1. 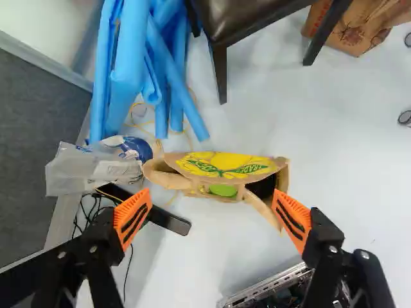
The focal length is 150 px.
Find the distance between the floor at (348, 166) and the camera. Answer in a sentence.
The camera is separated from the floor at (348, 166) by 69.0 centimetres.
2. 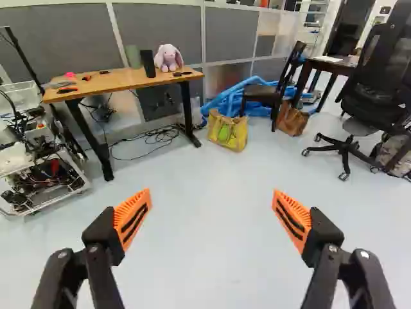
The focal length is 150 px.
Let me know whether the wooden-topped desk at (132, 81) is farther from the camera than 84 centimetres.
Yes.
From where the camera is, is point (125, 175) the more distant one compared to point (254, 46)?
No.
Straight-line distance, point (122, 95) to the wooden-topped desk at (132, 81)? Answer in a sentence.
The distance from point (122, 95) to the wooden-topped desk at (132, 81) is 58.4 centimetres.
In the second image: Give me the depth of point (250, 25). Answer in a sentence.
The estimated depth of point (250, 25) from the camera is 193.0 centimetres.
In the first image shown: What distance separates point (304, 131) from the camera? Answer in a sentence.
The camera sees point (304, 131) at a depth of 72.0 centimetres.
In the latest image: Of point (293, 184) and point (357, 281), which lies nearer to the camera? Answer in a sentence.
From the camera's viewpoint, the closer of point (293, 184) and point (357, 281) is point (357, 281).
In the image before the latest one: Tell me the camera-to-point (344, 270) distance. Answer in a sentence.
Point (344, 270) appears at a camera distance of 10.1 centimetres.
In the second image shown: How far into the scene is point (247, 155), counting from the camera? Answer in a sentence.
The distance between the lens and point (247, 155) is 159.5 centimetres.
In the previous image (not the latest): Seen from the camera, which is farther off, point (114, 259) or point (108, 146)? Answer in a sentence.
Between point (114, 259) and point (108, 146), the one lying at greater depth is point (108, 146).
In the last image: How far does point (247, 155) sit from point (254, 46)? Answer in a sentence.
The 3D distance between point (254, 46) and point (247, 155) comes to 163.7 centimetres.
